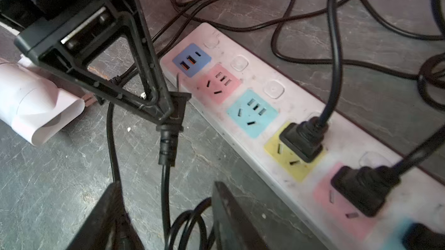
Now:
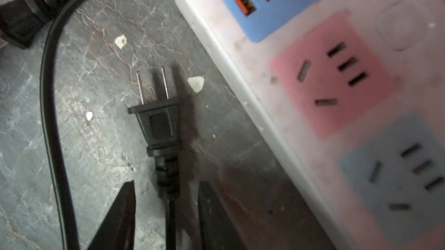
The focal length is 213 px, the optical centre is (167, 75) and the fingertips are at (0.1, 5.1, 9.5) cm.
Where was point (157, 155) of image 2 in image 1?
[163, 129]
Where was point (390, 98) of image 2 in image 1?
[239, 86]
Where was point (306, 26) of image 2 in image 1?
[207, 69]
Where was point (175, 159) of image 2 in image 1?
[175, 136]
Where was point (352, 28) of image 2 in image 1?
[223, 67]
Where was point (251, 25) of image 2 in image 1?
[188, 72]
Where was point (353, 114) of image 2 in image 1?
[228, 94]
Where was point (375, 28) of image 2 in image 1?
[230, 65]
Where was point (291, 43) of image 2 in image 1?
[202, 75]
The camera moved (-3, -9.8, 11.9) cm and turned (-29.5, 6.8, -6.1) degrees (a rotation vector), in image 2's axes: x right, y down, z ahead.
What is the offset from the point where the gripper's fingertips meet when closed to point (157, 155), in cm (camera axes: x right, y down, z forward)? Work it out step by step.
In image 1: (163, 129)
Lens distortion: small
Without the rotation = (163, 129) rotated by (29.5, -6.8, 6.1) degrees = (137, 15)
Disparity in y = 15 - 155 = -140 px
Pixels from centre = 15 - 75 = -60 px
Depth = (focal length * move down - pixels from centre * move ahead) / disparity = (213 * (-9.8) - (-60) * 11.9) / (-140) = (-2087.4 - (-714)) / (-140) = -1373.4 / (-140) = 9.8 cm
Right of the camera ~ -0.4 cm
Down from the camera ~ 3.5 cm
From the fingertips = (right, down, depth) - fingertips = (-0.4, 3.5, 9.8) - (0.1, 5.1, 9.5) = (-0.5, -1.6, 0.3) cm
If I closed now, would that point be between the fingertips? maybe
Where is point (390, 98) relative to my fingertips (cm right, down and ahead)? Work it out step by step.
In image 1: (239, 86)
Lens distortion: small
Without the rotation = (239, 86) rotated by (29.5, -6.8, 6.1) degrees = (222, -22)
Disparity in x = 222 - 390 = -168 px
Pixels from centre = 222 - 167 = 55 px
Depth = (focal length * move right - pixels from centre * move ahead) / disparity = (213 * (-3) - 55 * 11.9) / (-168) = (-639 - 654.5) / (-168) = -1293.5 / (-168) = 7.7 cm
Right of the camera = (x - centre x) * depth / focal length = (390 - 167) * 7.7 / 213 = 8.1 cm
Down from the camera = (y - centre y) * depth / focal length = (98 - 75) * 7.7 / 213 = 0.8 cm
From the fingertips = (right, down, depth) - fingertips = (8.1, 0.8, 7.7) - (0.1, 5.1, 9.5) = (8.0, -4.3, -1.8) cm
If I closed now, would that point be between the fingertips? no
